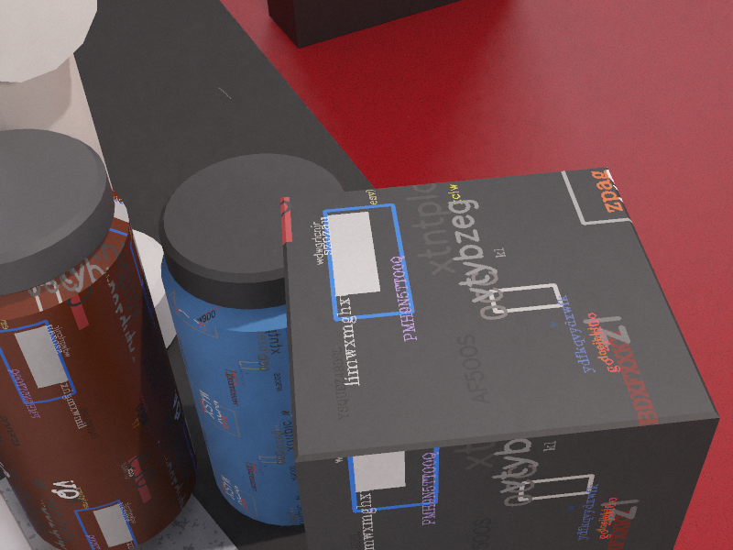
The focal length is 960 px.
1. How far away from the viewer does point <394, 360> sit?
approximately 0.172 metres
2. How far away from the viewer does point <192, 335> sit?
approximately 0.299 metres
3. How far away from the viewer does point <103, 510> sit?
approximately 0.337 metres
